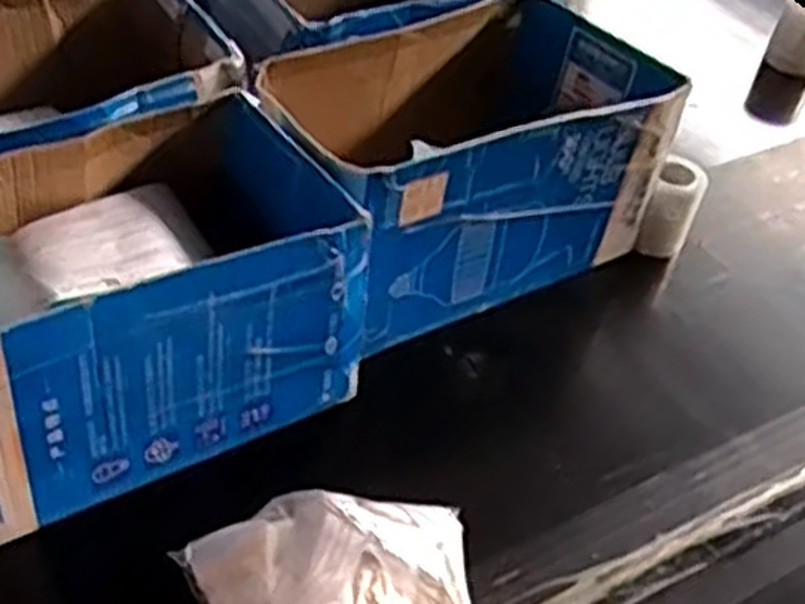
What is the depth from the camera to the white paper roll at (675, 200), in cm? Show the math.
Edge pixels: (691, 160), (652, 258)
Physical size across the line of sight ~ 8.3 cm
Apparent size = sqrt((691 - 652)**2 + (258 - 160)**2) = 105 px
Focal length ~ 1030 px
Depth = focal length * physical size / apparent size = 1030 * 8.3 / 105 = 81.4 cm
